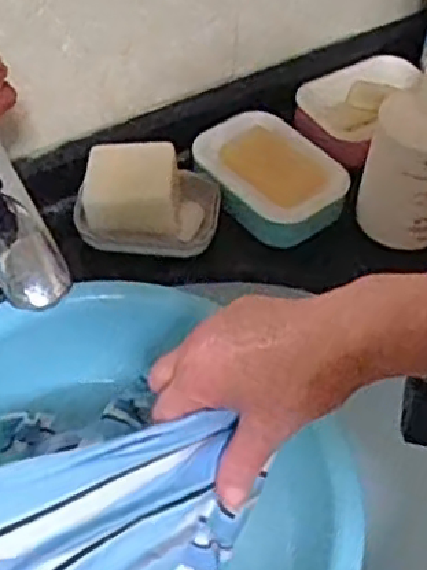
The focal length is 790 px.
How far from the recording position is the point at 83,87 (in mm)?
638

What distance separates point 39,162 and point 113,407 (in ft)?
0.700

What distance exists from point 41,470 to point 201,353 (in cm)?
9.7

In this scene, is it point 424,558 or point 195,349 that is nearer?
point 195,349

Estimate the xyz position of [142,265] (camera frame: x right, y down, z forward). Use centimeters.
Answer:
(-6.1, -1.6, 67.3)

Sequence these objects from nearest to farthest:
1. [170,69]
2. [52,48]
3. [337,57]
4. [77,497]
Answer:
[77,497] < [52,48] < [170,69] < [337,57]

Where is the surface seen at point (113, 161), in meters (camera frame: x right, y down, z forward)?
(-0.081, -0.099, 0.633)

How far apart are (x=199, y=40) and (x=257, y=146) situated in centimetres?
10.2

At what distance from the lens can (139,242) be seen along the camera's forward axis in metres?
0.641

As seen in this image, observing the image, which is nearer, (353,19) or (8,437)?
(8,437)

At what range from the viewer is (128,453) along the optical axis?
40.0cm

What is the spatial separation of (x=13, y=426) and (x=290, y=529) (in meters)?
0.239

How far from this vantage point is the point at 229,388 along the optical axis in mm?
393

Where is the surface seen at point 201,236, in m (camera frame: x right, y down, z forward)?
(-0.010, -0.039, 0.648)

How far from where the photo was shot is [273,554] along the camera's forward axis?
0.566 metres

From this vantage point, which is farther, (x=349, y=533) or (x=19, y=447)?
(x=19, y=447)

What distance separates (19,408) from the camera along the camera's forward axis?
641 mm

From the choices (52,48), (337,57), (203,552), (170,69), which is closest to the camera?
(203,552)

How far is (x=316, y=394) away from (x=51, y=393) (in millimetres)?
326

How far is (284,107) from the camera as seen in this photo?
757 millimetres

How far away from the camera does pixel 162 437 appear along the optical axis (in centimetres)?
40.5

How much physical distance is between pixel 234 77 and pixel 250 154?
0.264 ft

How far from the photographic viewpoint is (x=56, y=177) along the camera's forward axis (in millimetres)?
674
